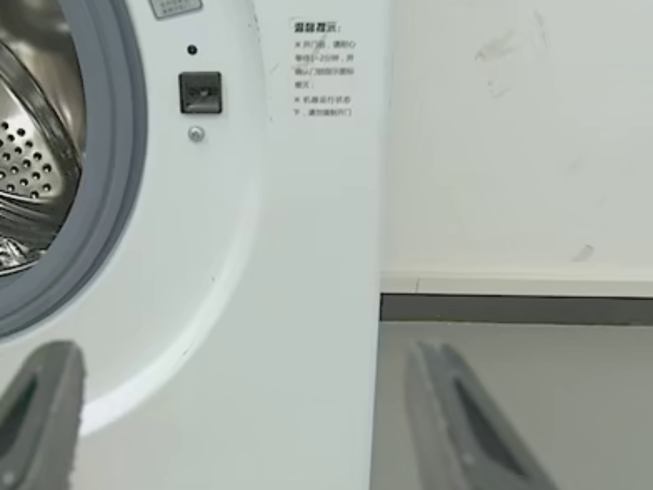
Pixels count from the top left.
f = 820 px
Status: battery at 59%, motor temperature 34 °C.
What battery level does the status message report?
The status message reports a battery level of 59%.

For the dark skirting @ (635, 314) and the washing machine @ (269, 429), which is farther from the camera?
the dark skirting

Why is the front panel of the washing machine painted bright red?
It isn't red; the front panel of the washing machine is white.

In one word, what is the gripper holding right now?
Nothing

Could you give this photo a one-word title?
Laundry

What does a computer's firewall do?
Filters network traffic

